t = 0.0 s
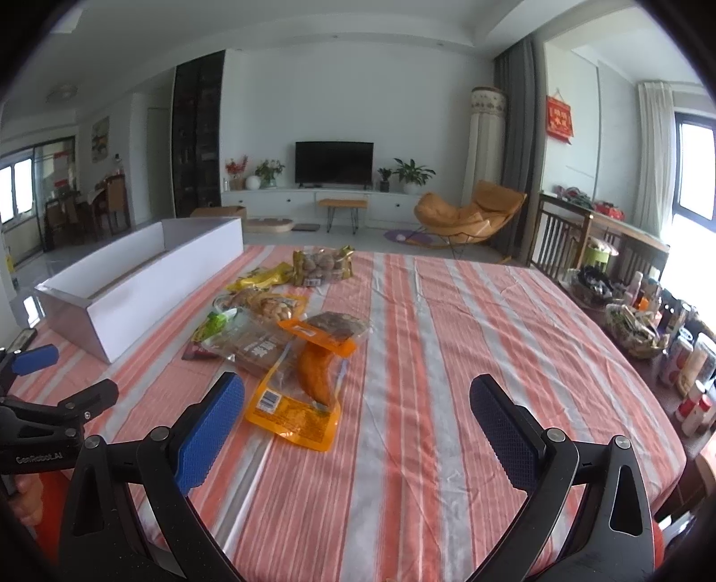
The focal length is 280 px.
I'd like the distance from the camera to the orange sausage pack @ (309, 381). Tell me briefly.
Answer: About 30 cm from the camera.
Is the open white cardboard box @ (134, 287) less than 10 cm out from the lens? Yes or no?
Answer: No.
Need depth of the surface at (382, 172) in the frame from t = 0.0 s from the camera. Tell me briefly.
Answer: Close to 280 cm.
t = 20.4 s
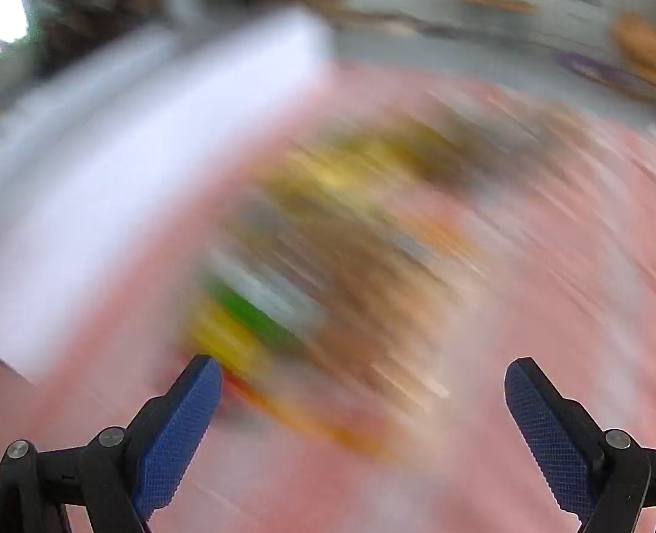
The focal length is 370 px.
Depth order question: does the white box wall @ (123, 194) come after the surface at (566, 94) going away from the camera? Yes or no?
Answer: No.
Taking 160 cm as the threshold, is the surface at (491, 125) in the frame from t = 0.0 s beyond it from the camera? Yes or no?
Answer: Yes.
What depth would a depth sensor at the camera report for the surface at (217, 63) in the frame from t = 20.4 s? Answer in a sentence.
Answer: It's roughly 30 cm from the lens.
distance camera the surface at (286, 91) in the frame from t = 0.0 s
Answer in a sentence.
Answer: The surface at (286, 91) in the frame from t = 0.0 s sits about 247 cm away.
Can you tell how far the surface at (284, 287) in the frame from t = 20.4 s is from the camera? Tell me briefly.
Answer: Depth: 21 cm.
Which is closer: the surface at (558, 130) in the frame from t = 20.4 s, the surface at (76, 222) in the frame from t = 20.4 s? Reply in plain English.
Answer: Looks like the surface at (76, 222) in the frame from t = 20.4 s.
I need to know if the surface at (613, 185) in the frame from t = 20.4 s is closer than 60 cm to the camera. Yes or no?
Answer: Yes.
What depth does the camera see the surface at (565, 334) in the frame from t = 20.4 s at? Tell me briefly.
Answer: 19 cm.
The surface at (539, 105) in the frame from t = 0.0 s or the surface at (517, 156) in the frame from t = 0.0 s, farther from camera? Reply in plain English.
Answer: Looks like the surface at (517, 156) in the frame from t = 0.0 s.
